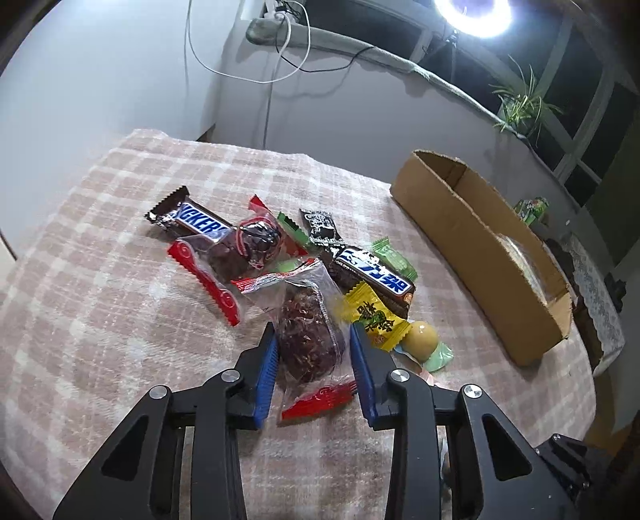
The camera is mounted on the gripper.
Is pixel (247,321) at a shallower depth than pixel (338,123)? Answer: yes
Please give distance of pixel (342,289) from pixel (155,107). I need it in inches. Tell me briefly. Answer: The real-world distance between pixel (342,289) and pixel (155,107) is approximately 15.5 inches.
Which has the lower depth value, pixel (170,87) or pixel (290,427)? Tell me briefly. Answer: Checking pixel (170,87) against pixel (290,427), the one with less depth is pixel (290,427).
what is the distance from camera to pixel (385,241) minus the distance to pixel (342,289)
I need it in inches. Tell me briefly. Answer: With pixel (342,289) set to zero depth, pixel (385,241) sits at 1.9 inches.
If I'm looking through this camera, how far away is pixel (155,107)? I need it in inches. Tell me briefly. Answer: Pixel (155,107) has a depth from the camera of 10.5 inches.
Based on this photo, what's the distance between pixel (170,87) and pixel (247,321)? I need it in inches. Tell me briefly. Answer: Straight-line distance, pixel (170,87) to pixel (247,321): 16.4 inches.
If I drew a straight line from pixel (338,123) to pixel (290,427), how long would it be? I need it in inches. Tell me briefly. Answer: In the real scene, pixel (338,123) and pixel (290,427) are separated by 26.3 inches, point to point.
